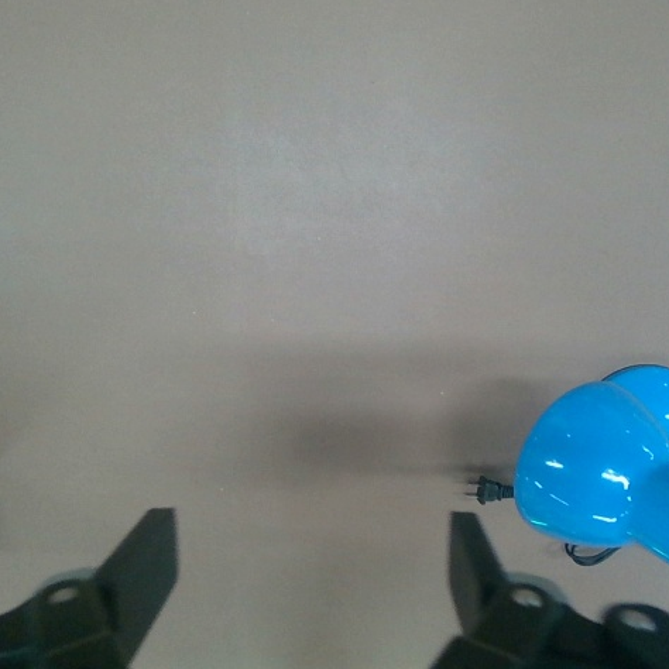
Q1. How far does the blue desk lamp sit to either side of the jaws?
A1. 16.8 centimeters to the right

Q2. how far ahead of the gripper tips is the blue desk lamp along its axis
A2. about 16.0 centimeters

